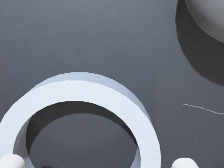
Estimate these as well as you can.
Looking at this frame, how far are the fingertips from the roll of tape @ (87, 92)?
4.0 centimeters.
